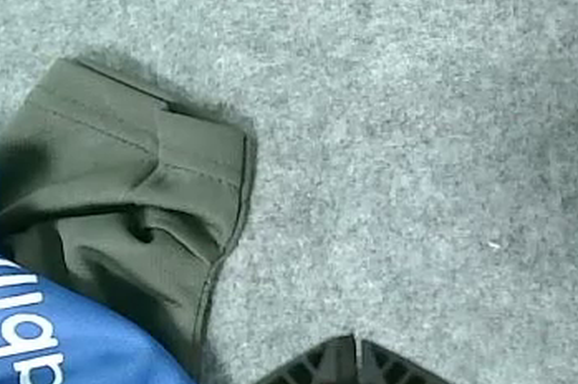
Query: To grasp the dark olive shirt at 130,187, what opening width is needed, in cm?
Result: I'd say 8.3 cm.
